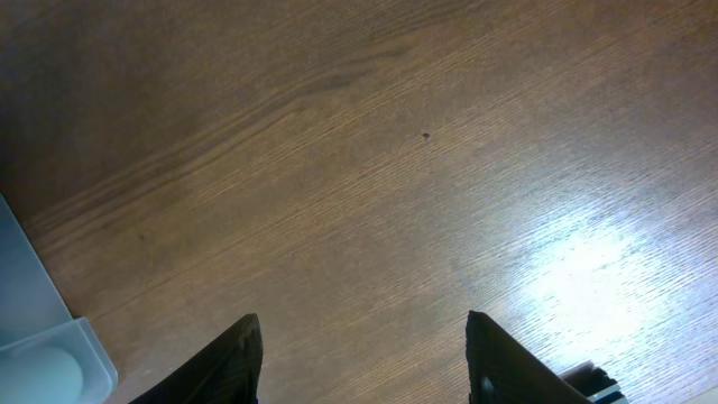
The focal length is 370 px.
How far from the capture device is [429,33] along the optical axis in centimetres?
29.7

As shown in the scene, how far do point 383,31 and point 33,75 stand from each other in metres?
0.300

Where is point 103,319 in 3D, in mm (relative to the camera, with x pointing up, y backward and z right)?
(-105, -320, -224)

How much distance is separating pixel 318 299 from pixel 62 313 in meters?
0.229

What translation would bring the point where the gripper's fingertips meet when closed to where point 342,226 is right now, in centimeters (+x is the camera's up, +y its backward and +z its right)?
(1.3, -21.4, -1.1)

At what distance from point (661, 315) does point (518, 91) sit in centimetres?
22.6

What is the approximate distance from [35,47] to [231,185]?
0.670 feet

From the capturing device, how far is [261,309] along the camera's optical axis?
1.035 ft

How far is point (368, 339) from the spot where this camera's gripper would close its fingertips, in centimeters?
23.6

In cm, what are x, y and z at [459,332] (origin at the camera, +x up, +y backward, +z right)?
(-11.3, -31.2, 8.9)

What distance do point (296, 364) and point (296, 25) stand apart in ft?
0.947

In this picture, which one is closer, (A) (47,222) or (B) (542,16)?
(B) (542,16)

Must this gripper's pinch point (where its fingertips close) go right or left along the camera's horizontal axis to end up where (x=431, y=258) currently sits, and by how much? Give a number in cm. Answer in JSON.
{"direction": "right", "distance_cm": 6.4}

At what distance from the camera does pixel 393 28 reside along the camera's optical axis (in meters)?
0.298

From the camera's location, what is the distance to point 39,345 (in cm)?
32.2

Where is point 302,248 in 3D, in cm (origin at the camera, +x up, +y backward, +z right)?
(-4.1, -31.1, -4.6)

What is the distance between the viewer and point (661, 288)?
30.4 centimetres

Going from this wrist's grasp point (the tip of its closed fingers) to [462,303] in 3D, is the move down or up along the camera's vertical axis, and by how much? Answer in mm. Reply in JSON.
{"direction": "down", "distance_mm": 53}

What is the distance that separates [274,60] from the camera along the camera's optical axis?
11.89 inches

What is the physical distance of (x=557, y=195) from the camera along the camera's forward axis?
302mm

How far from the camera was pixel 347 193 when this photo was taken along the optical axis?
307 mm

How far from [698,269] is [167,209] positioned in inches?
17.80

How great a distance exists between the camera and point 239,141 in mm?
307
